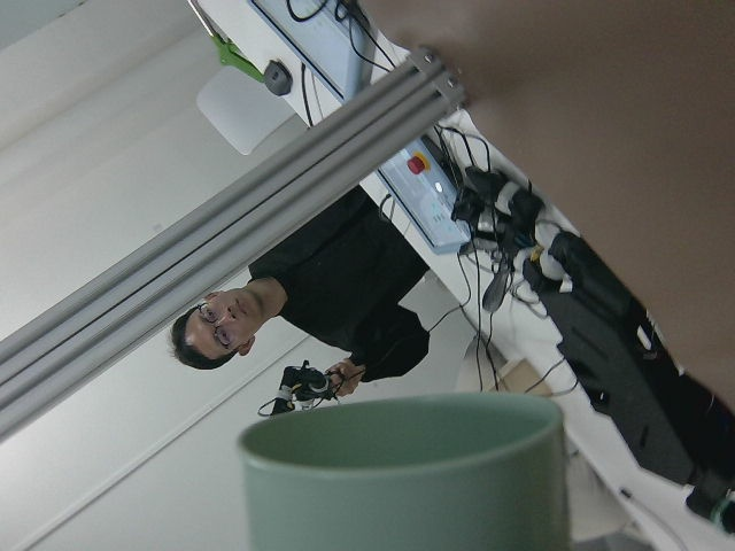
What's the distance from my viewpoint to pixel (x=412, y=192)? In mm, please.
912 mm.

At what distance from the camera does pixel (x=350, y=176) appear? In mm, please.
467 mm.

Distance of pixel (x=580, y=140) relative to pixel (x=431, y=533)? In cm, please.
35.7 cm.

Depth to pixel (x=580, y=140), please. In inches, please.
15.4 in.

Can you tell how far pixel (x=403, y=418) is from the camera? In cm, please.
17.6 cm.

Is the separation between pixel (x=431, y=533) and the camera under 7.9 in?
Yep.

